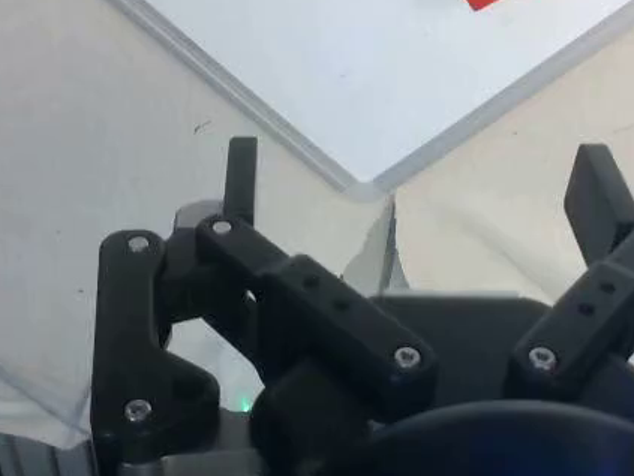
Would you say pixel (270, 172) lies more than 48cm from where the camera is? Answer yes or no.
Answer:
yes
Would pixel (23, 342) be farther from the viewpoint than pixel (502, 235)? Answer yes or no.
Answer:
yes
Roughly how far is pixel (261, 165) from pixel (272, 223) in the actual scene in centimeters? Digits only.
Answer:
5.8
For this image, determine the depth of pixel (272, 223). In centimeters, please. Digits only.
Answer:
71.4
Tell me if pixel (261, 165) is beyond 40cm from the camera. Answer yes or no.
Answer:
yes
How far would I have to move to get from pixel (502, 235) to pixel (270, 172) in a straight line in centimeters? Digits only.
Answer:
19.2
